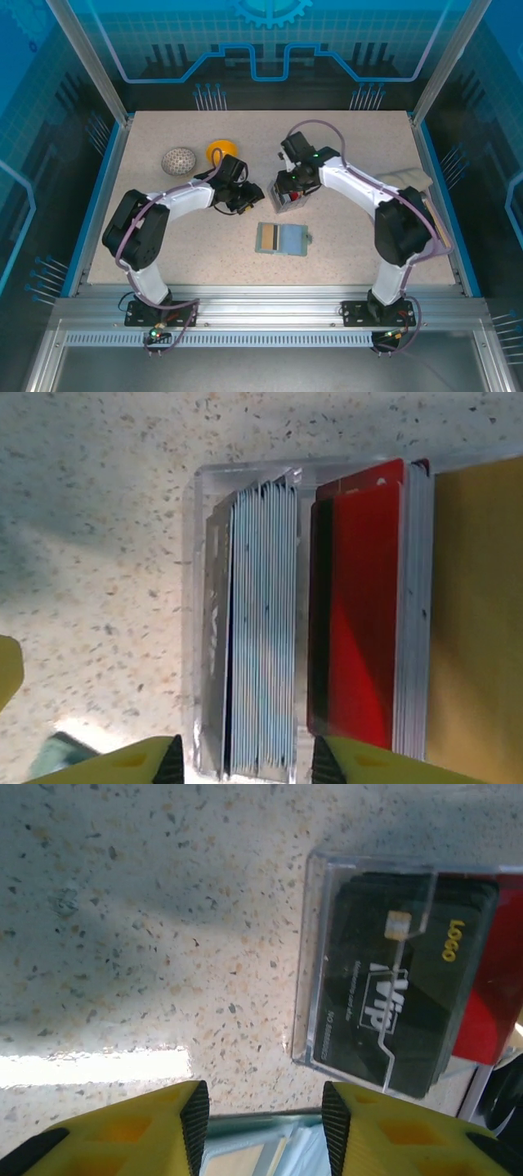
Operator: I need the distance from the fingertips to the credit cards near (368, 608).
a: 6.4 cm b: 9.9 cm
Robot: a
